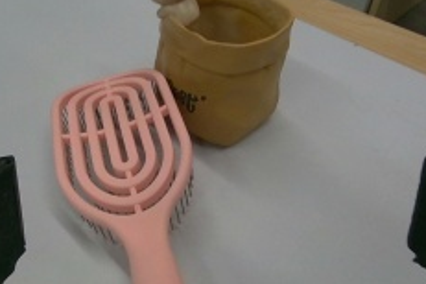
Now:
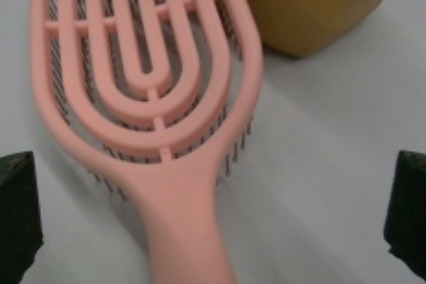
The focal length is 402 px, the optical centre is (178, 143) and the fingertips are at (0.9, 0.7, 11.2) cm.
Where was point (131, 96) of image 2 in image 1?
[115, 176]
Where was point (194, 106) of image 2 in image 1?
[154, 178]
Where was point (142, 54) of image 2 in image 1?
[122, 151]
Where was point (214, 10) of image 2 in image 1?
[163, 122]
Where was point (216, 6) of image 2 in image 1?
[165, 120]
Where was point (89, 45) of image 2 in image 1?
[88, 147]
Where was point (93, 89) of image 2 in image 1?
[91, 173]
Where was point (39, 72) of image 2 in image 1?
[60, 166]
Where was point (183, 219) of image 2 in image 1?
[149, 245]
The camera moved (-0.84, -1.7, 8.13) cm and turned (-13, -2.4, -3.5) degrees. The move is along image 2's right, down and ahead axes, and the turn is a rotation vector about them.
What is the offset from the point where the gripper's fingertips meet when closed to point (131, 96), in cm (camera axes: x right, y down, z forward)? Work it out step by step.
Same point in image 1: (115, 176)
Lens distortion: small
Without the rotation = (115, 176) rotated by (13, 2.4, 3.5) degrees = (133, 81)
Disparity in y = 81 - 96 = -15 px
Pixels from centre = 81 - 143 = -62 px
Depth = (focal length * move down - pixels from centre * move ahead) / disparity = (402 * (-1.7) - (-62) * 8.13) / (-15) = (-683.4 - (-504.06)) / (-15) = -179.34 / (-15) = 12.0 cm
Right of the camera = (x - centre x) * depth / focal length = (131 - 178) * 12.0 / 402 = -1.4 cm
Down from the camera = (y - centre y) * depth / focal length = (96 - 143) * 12.0 / 402 = -1.4 cm
From the fingertips = (right, down, depth) - fingertips = (-1.4, -1.4, 12.0) - (0.9, 0.7, 11.2) = (-2.3, -2.1, 0.8) cm
Would closing now pinch that exact spot? maybe
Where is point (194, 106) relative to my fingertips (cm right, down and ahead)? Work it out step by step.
Same point in image 1: (154, 178)
Lens distortion: small
Without the rotation = (154, 178) rotated by (13, 2.4, 3.5) degrees = (172, 85)
Disparity in x = 172 - 194 = -22 px
Pixels from centre = 172 - 178 = -6 px
Depth = (focal length * move right - pixels from centre * move ahead) / disparity = (402 * (-0.84) - (-6) * 8.13) / (-22) = (-337.68 - (-48.78)) / (-22) = -288.9 / (-22) = 13.1 cm
Right of the camera = (x - centre x) * depth / focal length = (194 - 178) * 13.1 / 402 = 0.5 cm
Down from the camera = (y - centre y) * depth / focal length = (106 - 143) * 13.1 / 402 = -1.2 cm
From the fingertips = (right, down, depth) - fingertips = (0.5, -1.2, 13.1) - (0.9, 0.7, 11.2) = (-0.4, -1.9, 1.9) cm
Would closing now pinch that exact spot? no
